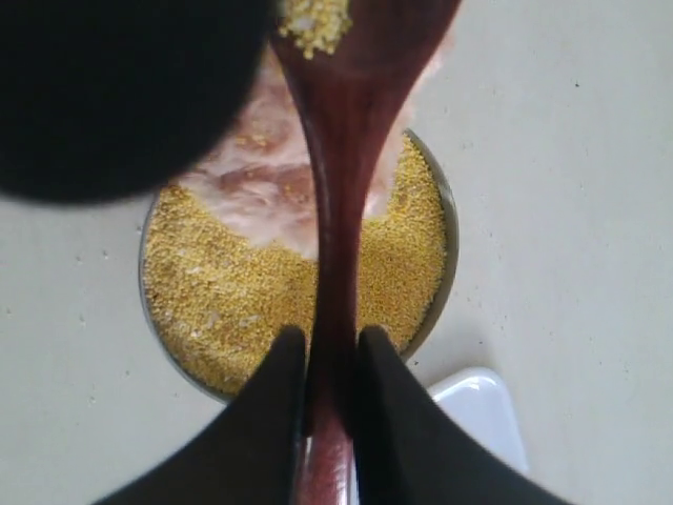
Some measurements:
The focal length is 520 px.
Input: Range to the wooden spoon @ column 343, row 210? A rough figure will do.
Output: 0.10 m
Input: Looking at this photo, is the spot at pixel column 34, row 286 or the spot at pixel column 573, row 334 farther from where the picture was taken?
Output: the spot at pixel column 573, row 334
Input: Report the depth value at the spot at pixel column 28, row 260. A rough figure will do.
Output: 0.26 m
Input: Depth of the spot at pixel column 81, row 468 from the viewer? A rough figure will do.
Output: 0.28 m
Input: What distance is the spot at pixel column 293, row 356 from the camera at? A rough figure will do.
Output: 0.10 m
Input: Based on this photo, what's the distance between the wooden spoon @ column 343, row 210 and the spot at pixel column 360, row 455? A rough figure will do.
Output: 0.05 m
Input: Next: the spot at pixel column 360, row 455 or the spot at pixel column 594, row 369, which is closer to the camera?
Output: the spot at pixel column 360, row 455
